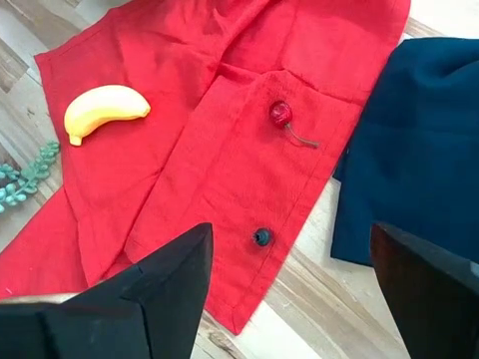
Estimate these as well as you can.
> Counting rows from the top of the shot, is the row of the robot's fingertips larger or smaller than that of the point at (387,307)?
smaller
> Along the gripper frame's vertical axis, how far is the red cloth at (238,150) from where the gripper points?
down: 2.3 centimetres
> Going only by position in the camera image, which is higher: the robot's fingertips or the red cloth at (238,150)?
the red cloth at (238,150)
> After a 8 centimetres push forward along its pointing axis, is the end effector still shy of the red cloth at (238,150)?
yes
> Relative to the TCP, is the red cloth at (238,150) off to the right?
no
